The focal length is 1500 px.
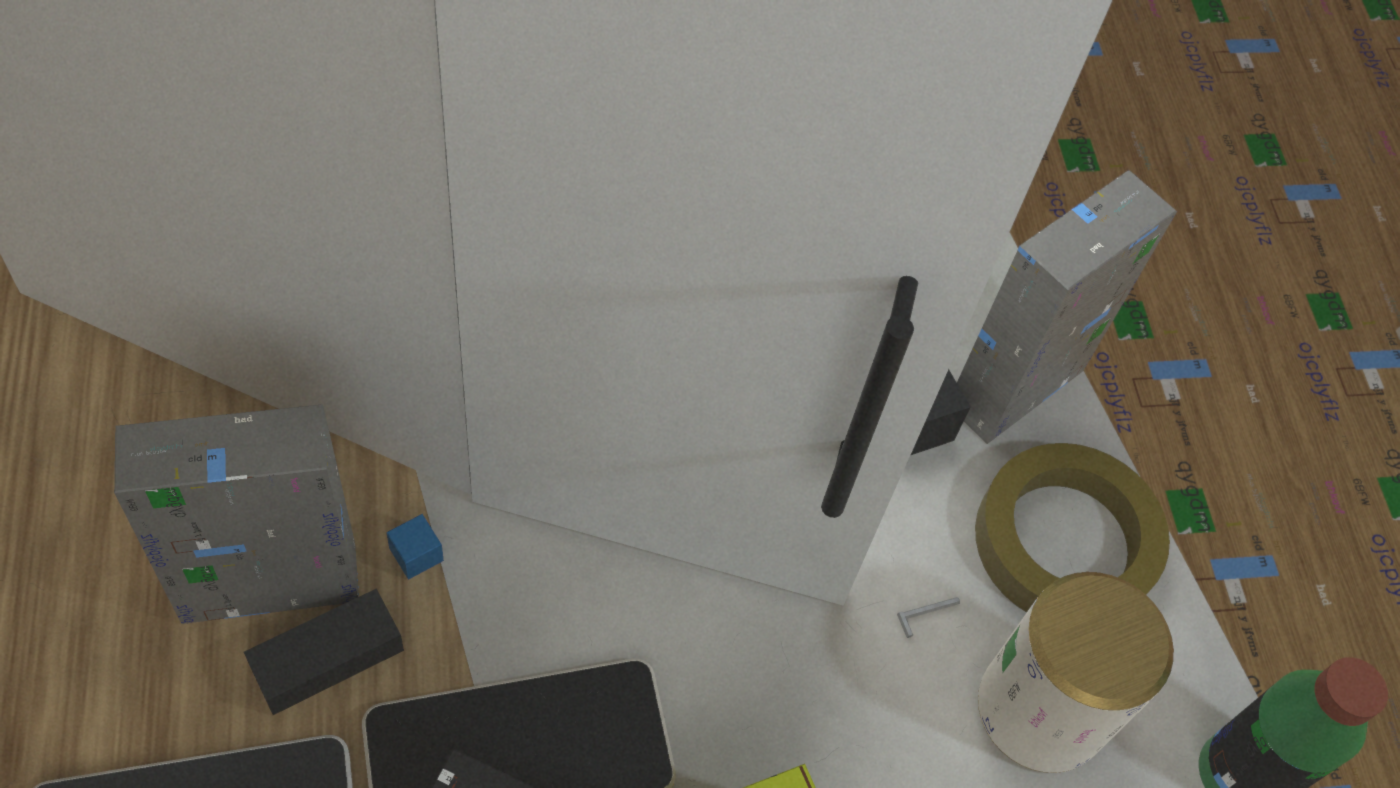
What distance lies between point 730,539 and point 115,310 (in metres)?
0.388

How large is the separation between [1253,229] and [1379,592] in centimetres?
59.9

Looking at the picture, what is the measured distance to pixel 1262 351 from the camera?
7.104ft

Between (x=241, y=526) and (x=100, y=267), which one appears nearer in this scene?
(x=241, y=526)

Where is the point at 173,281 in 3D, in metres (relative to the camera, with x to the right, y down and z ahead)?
(-0.288, -0.062, 0.820)

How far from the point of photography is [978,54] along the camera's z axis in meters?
0.495

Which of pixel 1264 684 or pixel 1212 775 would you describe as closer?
pixel 1212 775

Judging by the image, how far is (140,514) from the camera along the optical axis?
0.711m

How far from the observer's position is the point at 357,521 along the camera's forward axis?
865 millimetres

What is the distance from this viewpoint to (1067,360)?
0.912 metres

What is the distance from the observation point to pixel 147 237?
792 mm

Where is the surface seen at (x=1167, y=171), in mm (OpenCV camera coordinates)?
(726, -346, 2329)

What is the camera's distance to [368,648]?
802 millimetres

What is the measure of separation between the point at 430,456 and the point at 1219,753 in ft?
1.529

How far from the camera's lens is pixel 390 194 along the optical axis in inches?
26.03

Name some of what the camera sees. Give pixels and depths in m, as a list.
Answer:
- bottle (1296, 729): 0.740 m

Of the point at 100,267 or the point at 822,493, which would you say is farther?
the point at 100,267

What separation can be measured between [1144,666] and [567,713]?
0.989 ft
